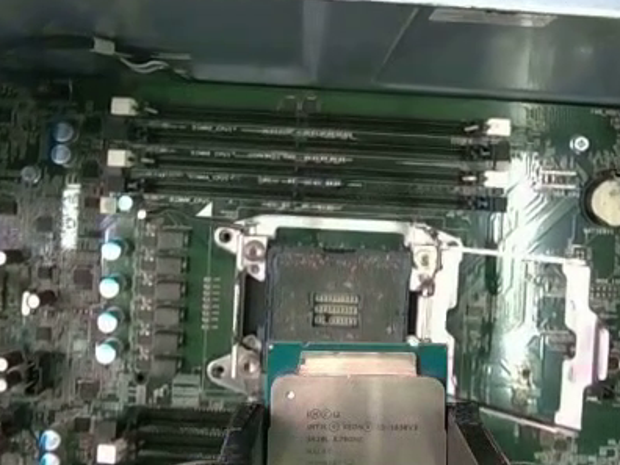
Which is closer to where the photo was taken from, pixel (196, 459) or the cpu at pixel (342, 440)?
The cpu at pixel (342, 440).
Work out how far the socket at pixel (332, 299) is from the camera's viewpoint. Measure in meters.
0.258m.
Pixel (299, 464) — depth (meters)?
0.155m.
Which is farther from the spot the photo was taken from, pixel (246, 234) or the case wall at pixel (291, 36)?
Pixel (246, 234).
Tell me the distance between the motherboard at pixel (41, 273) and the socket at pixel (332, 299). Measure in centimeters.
12.0cm.
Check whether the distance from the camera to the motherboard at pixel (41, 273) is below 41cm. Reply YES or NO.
YES.
